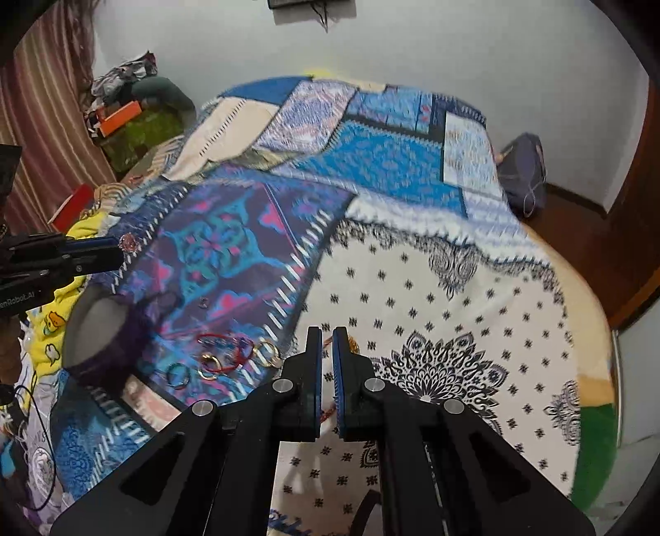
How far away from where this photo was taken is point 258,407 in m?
0.068

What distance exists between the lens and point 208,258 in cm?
22.1

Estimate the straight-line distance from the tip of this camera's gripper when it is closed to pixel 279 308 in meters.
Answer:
0.073

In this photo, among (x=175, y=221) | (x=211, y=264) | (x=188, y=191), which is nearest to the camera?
(x=211, y=264)

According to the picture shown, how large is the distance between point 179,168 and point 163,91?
4.026 ft

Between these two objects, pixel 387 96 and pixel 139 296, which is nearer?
pixel 139 296

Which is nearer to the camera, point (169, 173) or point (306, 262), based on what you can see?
point (306, 262)

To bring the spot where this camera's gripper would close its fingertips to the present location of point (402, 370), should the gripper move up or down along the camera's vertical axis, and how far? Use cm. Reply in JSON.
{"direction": "down", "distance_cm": 3.1}

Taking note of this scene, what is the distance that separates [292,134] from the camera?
48.0 centimetres

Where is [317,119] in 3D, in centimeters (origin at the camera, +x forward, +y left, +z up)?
(49.6, 0.9, 34.2)

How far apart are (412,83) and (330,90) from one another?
0.773 metres

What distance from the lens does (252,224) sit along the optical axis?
22.9 cm

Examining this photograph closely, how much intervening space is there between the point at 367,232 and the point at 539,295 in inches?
6.18

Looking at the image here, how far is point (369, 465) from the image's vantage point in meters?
0.113

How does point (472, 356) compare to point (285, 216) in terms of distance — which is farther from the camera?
point (285, 216)

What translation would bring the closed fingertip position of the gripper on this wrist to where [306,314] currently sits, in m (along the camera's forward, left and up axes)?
(0.061, 0.013, 0.005)

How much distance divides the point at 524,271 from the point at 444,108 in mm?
513

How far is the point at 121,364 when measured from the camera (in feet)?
0.519

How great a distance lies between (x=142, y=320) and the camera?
19.0 cm

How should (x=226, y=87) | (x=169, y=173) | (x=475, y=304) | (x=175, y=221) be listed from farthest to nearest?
(x=226, y=87)
(x=169, y=173)
(x=175, y=221)
(x=475, y=304)

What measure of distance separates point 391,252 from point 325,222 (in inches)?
2.63

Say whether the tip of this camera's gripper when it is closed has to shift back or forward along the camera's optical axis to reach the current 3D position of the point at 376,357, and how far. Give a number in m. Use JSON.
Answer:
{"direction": "forward", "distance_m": 0.043}

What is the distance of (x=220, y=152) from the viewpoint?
1.582 feet

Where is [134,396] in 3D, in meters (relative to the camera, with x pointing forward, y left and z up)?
(0.150, 0.155, -0.102)

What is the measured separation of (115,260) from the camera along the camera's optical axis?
14.0 centimetres

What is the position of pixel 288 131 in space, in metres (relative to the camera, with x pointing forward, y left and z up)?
(0.484, 0.070, 0.304)

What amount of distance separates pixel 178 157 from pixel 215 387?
524 mm
